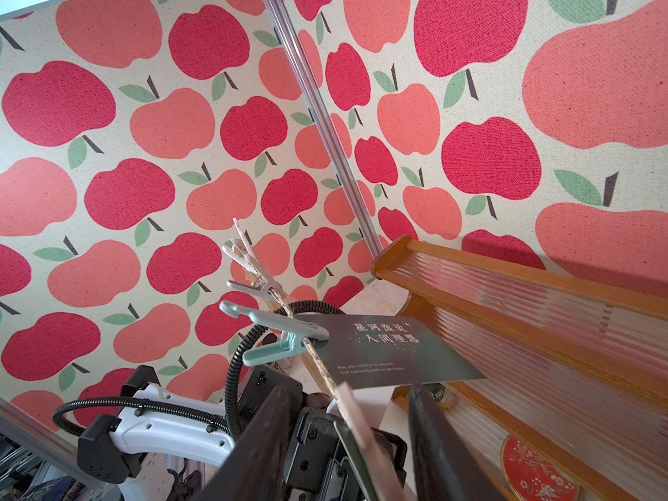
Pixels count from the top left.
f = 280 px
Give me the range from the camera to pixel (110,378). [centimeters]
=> 80.8 cm
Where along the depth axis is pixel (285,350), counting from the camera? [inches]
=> 7.8 in
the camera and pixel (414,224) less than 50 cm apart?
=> no
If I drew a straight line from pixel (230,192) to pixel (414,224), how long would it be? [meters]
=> 0.524 m
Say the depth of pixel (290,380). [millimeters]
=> 295 mm
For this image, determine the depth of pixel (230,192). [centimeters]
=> 80.4 cm
